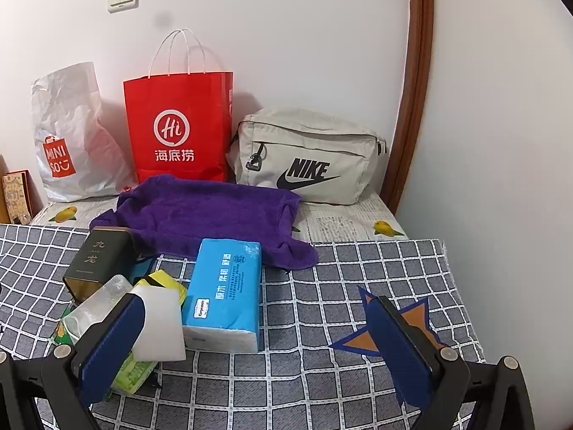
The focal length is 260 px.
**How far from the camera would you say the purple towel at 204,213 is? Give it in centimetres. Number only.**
53.3

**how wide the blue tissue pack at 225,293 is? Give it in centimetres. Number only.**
8.7

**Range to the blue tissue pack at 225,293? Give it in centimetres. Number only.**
29.8

